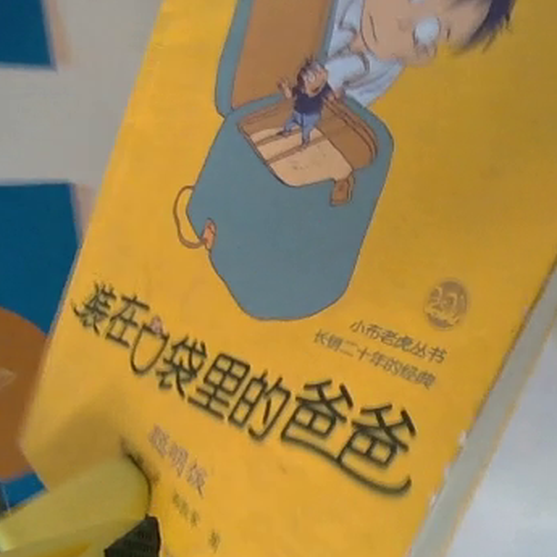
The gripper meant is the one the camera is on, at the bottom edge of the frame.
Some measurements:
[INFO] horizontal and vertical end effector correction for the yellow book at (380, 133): Right 0 cm / up 5 cm
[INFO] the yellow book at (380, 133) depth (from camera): 13 cm
